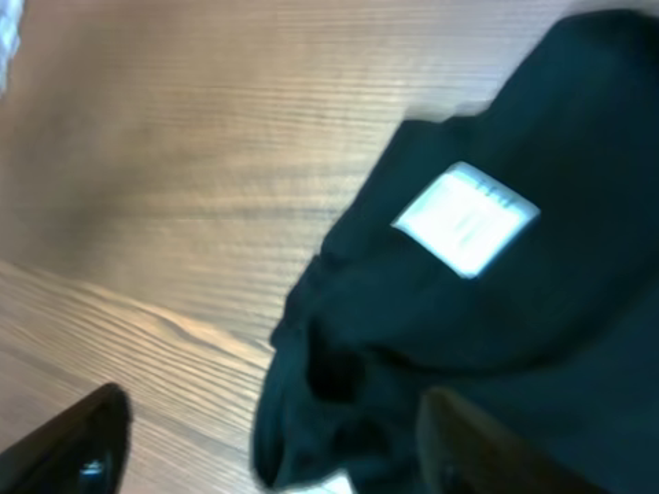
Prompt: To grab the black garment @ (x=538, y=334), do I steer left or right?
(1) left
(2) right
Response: 2

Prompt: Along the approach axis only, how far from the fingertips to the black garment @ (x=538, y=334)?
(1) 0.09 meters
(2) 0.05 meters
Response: 2

